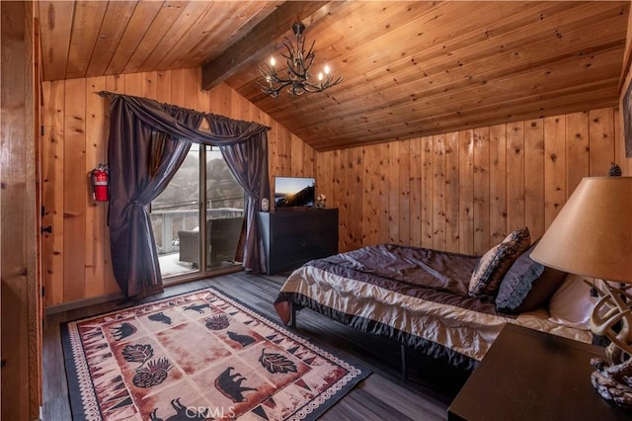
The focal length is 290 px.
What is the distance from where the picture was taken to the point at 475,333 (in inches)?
62.4

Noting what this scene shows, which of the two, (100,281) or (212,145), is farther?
(212,145)

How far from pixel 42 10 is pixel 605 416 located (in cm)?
318

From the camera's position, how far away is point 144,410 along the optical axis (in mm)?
1612

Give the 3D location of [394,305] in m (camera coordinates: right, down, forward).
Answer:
(0.52, 0.63, 1.90)

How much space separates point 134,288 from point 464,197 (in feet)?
13.4

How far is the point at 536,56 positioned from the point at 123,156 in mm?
4109

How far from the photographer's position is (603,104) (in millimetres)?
2766

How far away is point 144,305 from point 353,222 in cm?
326

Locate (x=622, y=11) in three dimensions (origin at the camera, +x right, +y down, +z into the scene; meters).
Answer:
(2.08, -1.35, 1.94)

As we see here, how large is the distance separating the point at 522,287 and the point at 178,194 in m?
3.94

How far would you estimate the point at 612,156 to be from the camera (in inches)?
109

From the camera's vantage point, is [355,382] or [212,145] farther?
[212,145]

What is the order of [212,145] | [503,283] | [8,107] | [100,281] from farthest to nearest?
[212,145]
[100,281]
[503,283]
[8,107]

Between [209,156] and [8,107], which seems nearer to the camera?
[8,107]

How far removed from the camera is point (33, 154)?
3.74 ft

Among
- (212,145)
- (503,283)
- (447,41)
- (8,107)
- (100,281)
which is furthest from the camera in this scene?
(212,145)

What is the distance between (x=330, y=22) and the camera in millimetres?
2732

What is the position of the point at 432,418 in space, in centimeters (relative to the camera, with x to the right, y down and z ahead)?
(63, 113, 155)

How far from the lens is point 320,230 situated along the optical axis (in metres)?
4.71

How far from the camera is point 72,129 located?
2.96 metres

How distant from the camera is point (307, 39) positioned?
9.83 feet

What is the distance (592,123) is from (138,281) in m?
5.04
